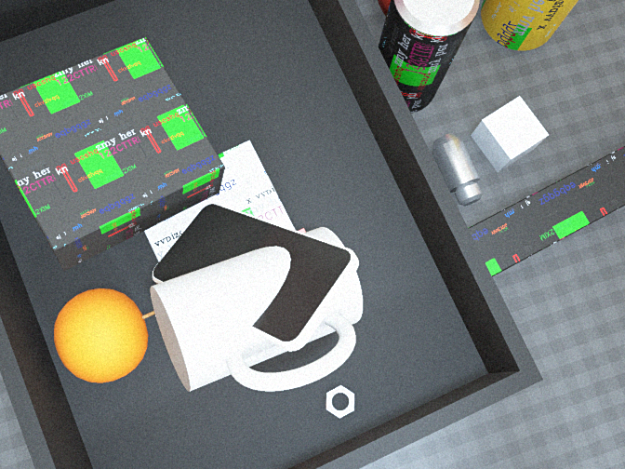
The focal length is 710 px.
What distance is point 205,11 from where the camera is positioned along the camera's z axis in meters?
0.56

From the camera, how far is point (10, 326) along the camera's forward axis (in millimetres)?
450

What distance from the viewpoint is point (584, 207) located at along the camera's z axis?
504mm

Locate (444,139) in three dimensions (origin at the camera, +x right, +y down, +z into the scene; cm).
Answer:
(9.8, -7.1, 53.0)

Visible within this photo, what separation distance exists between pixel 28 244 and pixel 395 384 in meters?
0.28

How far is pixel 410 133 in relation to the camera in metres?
0.47

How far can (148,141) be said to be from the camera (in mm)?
455

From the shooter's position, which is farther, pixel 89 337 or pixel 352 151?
pixel 352 151

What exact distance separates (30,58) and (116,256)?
170mm

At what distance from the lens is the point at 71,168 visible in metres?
0.44

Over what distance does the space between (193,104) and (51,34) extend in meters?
0.12

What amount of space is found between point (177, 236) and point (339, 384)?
0.509 ft

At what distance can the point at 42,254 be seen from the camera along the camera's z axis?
1.706 ft

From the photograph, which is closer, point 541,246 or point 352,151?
point 541,246

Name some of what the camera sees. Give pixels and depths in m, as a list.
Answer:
- box (585,196): 0.505 m
- plug (457,168): 0.524 m
- phone (302,281): 0.412 m
- block (509,134): 0.521 m

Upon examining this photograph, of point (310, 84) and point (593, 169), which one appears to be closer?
point (593, 169)

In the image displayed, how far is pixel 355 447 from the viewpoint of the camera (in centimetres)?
44.2

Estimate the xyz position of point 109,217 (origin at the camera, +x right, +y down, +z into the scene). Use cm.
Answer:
(-12.3, -1.0, 43.6)
